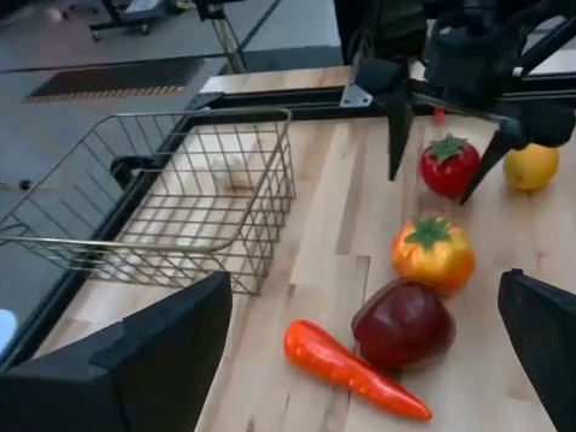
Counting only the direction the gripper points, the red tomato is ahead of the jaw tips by 0.35 m.
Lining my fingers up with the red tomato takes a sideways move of 0.13 m right.
